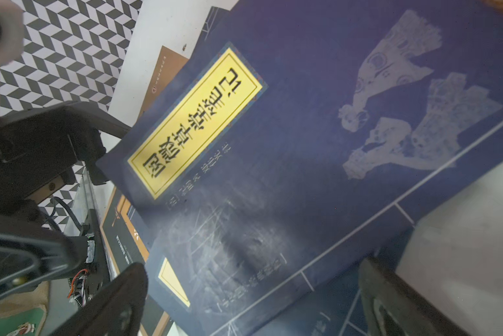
[request] Would nudging the camera leftward bring the inner navy book closer to the middle of the view?
[reply] No
[request] With columns numbered from the left edge, is the column shift that would bring the inner navy book to the centre negative or positive?
[reply] Negative
